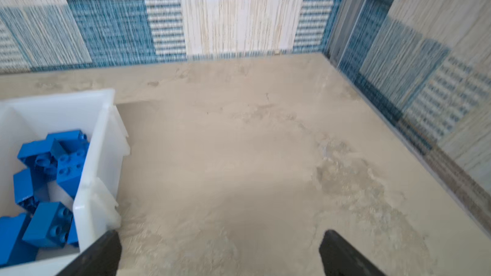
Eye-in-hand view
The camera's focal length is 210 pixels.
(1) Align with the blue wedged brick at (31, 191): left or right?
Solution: Left, no doubt.
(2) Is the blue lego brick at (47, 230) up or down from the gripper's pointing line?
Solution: In the end effector's frame, pointing straight at the blue lego brick at (47, 230) requires the gripper to move down.
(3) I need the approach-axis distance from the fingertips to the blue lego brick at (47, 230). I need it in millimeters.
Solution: Still 67 mm.
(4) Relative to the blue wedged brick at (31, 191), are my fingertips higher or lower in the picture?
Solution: In the picture, the fingertips appear lower than the blue wedged brick at (31, 191).
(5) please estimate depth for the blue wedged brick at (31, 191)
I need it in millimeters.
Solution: 210 mm.
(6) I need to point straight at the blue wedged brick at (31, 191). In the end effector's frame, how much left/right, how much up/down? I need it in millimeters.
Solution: You'd move 191 mm to the left and 62 mm down.
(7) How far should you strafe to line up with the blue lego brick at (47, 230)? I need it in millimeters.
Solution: Close to 156 mm to the left.
